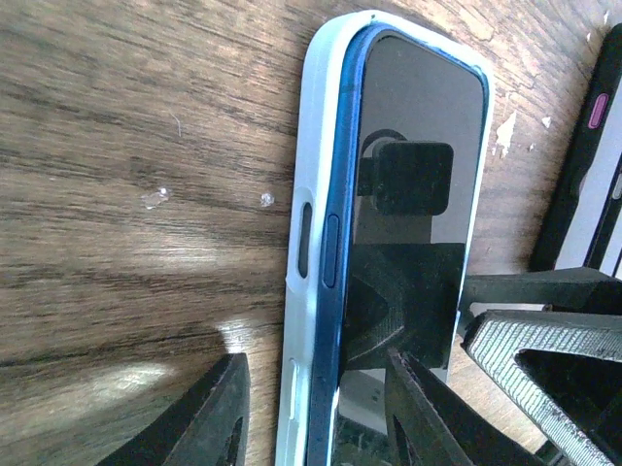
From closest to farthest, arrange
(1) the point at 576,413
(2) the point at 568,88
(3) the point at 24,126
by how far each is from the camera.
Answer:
(3) the point at 24,126, (1) the point at 576,413, (2) the point at 568,88

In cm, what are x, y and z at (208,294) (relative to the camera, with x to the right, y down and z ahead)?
(-2.4, 1.3, 8.8)

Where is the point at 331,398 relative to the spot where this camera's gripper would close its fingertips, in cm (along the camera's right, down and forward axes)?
(0.4, 0.7, 0.1)

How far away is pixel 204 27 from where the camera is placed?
0.07 meters

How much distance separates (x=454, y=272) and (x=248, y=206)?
7.1cm

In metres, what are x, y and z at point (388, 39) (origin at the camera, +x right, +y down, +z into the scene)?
(0.016, -0.043, 0.083)

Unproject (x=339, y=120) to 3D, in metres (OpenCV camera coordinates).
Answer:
(0.005, -0.025, 0.081)

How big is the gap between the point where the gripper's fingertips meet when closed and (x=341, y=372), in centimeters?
0.7

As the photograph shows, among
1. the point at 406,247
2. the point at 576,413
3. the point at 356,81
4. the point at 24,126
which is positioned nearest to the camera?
the point at 24,126

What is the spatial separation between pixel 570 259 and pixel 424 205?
17.7cm

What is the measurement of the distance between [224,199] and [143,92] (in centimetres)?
2.6

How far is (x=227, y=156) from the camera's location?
8.2cm

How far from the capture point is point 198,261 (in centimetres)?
8.4

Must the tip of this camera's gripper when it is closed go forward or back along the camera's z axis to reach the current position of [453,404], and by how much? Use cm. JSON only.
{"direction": "back", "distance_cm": 3.0}

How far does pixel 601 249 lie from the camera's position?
10.96 inches

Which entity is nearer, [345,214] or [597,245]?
[345,214]

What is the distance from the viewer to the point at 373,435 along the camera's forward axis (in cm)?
11.1

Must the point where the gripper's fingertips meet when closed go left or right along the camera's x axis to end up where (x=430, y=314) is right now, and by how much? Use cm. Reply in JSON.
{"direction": "right", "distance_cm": 3.5}

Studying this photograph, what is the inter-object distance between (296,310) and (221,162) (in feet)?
0.13

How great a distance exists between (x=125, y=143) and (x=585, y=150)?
232 millimetres

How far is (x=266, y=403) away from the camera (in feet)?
0.36

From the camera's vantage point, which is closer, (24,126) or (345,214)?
(24,126)

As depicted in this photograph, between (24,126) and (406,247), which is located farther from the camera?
(406,247)

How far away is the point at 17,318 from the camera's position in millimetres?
64

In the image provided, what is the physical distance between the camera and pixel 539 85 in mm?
172

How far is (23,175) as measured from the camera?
0.06m

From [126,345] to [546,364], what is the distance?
0.443 ft
